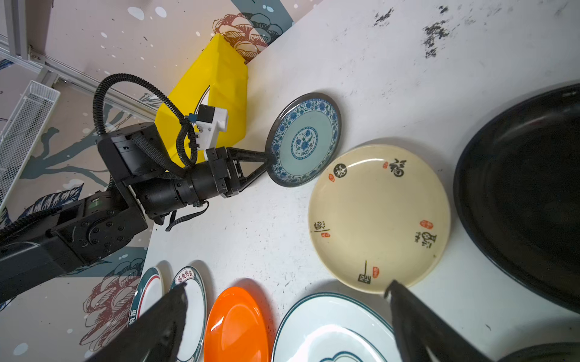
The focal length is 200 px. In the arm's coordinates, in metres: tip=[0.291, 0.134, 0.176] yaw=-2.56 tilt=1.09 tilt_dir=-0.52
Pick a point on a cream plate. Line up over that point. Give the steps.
Cream plate: at (376, 216)
Spot straight below the gripper: (392, 285)
Offset right in the image ≈ -0.002 m
Offset up in the image ≈ 0.067 m
Image right, in the arm's axes = (cos(yaw), sin(yaw)) = (cos(-2.56), sin(-2.56)) = (-0.836, -0.549)
Image up, in the arm's axes = (-sin(yaw), cos(yaw)) = (0.549, -0.836)
Move = offset right × image right + offset up × image up = -0.002 × (-0.836, -0.549) + 0.067 × (0.549, -0.836) = (0.038, -0.055) m
Goal = tip + move = (0.291, 0.134) + (0.038, -0.055) = (0.329, 0.079) m
Distance to move = √(0.038² + (-0.055)²) = 0.067 m
Lined up already (within 0.02 m)? 0.067 ≥ 0.02, so no
